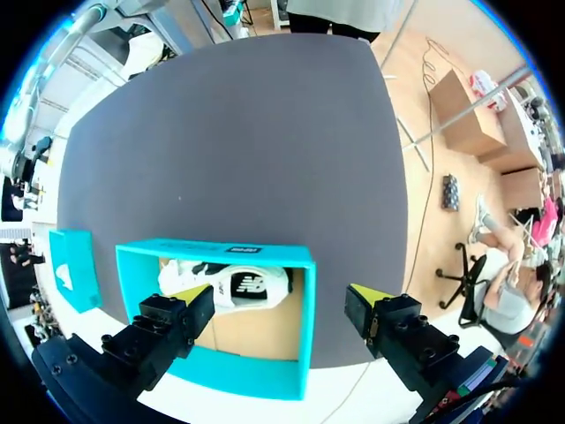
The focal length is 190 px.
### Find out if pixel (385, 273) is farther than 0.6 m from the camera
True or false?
False.

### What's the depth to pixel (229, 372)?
30.1 cm.

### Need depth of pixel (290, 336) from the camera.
36.3 cm.

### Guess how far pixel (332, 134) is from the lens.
36.8 cm.

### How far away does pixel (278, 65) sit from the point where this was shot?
38.0 cm.

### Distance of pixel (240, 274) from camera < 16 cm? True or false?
False.

